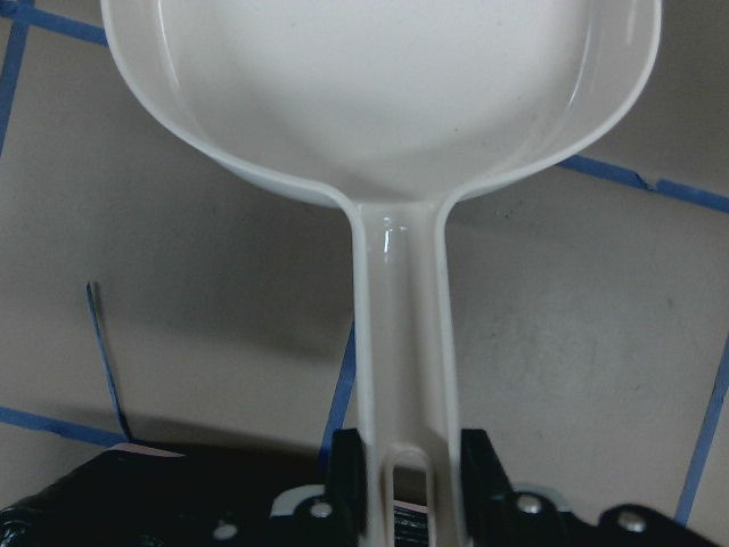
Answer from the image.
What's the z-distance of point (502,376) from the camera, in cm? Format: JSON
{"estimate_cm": 33.5}
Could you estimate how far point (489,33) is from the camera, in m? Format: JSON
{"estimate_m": 0.219}
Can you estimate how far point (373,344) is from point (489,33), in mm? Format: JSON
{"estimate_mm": 145}
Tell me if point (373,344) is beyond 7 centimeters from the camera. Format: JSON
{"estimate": true}
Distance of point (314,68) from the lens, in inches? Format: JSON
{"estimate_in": 8.6}
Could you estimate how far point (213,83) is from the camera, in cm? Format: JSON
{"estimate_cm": 21.3}
